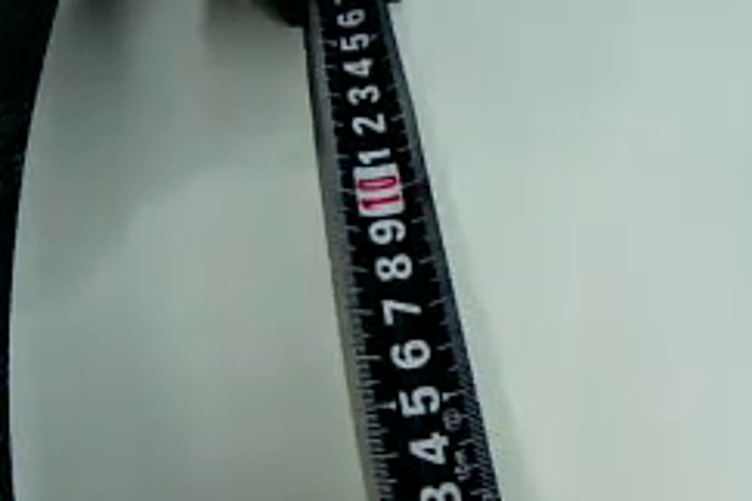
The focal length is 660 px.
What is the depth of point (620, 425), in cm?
13.8
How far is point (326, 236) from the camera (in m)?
0.15
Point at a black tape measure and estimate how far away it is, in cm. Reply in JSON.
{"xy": [434, 487], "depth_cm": 12.0}
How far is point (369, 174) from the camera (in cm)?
14.6
